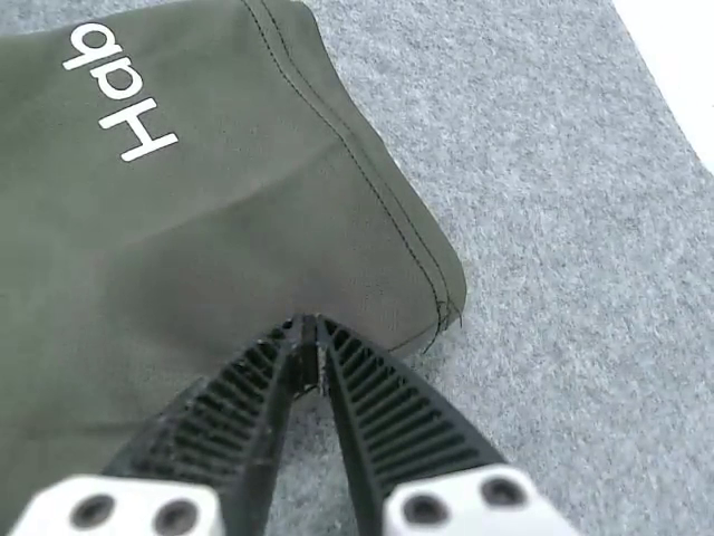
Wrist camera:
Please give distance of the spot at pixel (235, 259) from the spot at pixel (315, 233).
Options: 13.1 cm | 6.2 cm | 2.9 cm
2.9 cm
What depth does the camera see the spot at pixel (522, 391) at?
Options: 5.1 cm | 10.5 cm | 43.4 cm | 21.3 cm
21.3 cm
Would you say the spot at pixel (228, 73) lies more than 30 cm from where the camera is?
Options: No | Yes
No
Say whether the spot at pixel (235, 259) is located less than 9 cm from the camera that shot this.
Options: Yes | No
No
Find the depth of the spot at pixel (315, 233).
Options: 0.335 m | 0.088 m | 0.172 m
0.172 m
